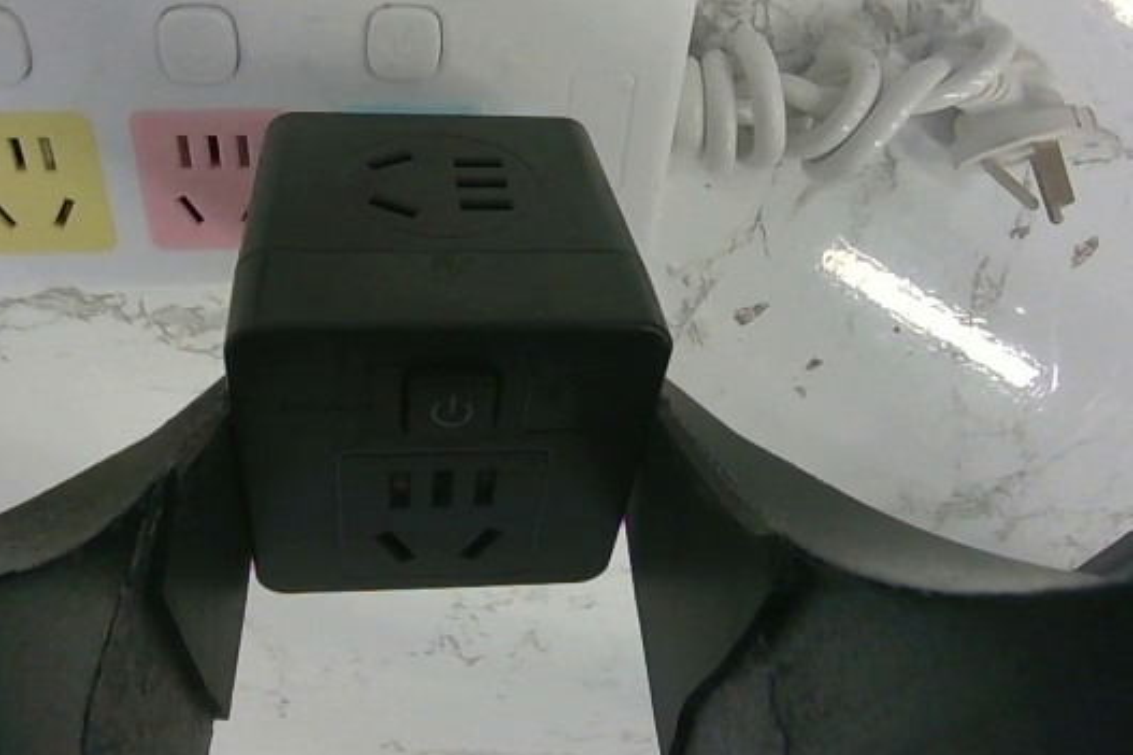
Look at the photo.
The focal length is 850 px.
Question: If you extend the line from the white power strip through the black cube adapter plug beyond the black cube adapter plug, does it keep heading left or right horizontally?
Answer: Right.

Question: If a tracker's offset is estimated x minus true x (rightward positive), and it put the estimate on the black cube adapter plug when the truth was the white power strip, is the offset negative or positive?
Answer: Positive.

